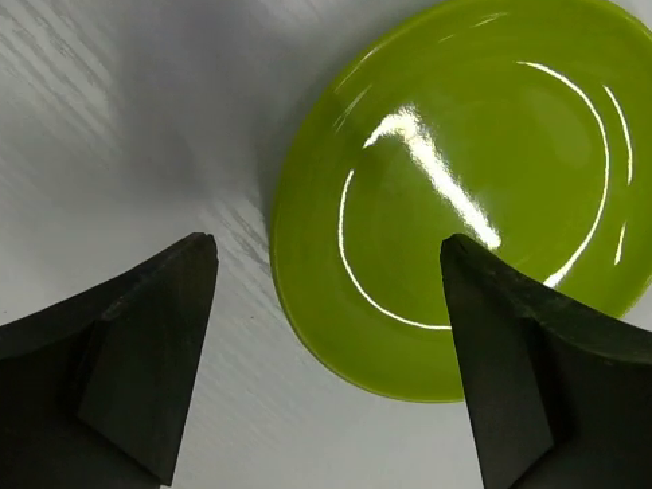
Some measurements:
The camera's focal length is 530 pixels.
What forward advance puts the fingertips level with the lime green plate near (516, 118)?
Around 4.2 centimetres forward.
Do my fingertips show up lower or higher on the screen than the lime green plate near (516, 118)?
In the picture, the fingertips appear lower than the lime green plate near (516, 118).
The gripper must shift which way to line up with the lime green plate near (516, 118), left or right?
Easy: right.
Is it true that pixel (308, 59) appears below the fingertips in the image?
No.
